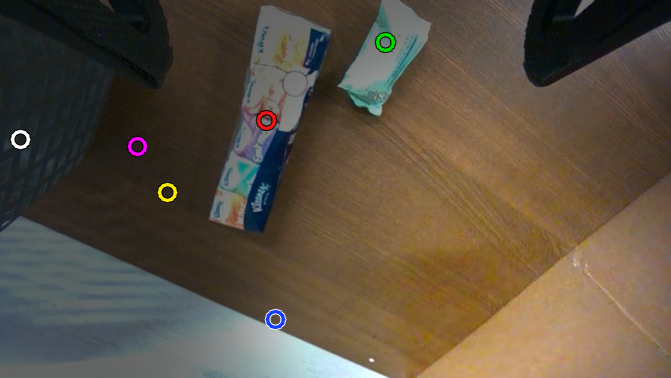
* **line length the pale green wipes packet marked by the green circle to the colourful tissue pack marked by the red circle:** 15.7 cm
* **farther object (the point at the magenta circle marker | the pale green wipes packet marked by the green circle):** the point at the magenta circle marker
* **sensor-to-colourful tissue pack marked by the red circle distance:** 38.1 cm
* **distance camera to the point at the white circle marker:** 26.2 cm
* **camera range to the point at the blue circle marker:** 61.5 cm
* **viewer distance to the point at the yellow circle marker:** 49.0 cm
